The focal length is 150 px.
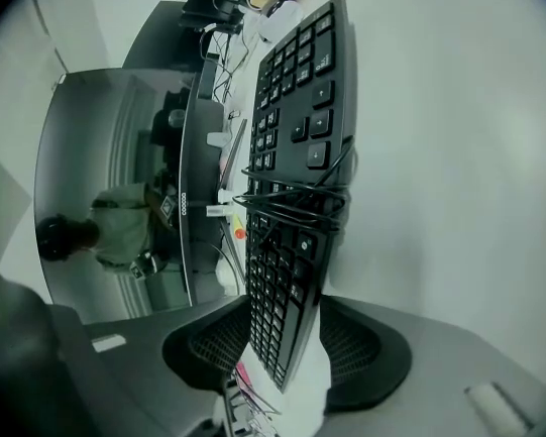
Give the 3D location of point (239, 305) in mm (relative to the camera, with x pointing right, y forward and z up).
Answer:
(-23, 93, -57)

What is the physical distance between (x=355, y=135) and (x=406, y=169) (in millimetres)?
42

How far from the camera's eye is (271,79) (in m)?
0.119

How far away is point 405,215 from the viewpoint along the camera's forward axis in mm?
67

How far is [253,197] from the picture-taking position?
0.141 m

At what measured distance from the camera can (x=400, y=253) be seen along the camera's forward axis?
70mm

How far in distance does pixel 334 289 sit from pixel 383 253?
53 millimetres

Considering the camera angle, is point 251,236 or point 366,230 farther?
point 251,236

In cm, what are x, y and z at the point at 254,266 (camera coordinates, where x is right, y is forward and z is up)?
(-2.0, 16.0, -5.2)

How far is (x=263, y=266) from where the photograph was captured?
0.146 meters

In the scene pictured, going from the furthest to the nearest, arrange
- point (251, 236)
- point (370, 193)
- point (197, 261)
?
point (197, 261) → point (251, 236) → point (370, 193)

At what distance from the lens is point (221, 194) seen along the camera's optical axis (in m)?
0.340

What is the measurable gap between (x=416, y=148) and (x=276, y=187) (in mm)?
100

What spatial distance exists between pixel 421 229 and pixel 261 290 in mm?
148

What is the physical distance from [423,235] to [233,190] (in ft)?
1.102

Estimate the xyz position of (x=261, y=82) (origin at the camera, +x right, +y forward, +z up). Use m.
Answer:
(-0.014, 0.132, 0.147)

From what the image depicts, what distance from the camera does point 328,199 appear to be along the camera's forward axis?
0.317 ft

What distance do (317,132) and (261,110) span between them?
80mm

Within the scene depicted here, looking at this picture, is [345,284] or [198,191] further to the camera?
[198,191]

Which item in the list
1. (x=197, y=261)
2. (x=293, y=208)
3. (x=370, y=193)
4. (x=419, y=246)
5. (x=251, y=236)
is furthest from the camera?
(x=197, y=261)

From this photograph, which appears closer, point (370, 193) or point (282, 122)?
point (370, 193)

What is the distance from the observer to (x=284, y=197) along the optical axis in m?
0.118

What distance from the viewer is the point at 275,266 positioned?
0.133 m
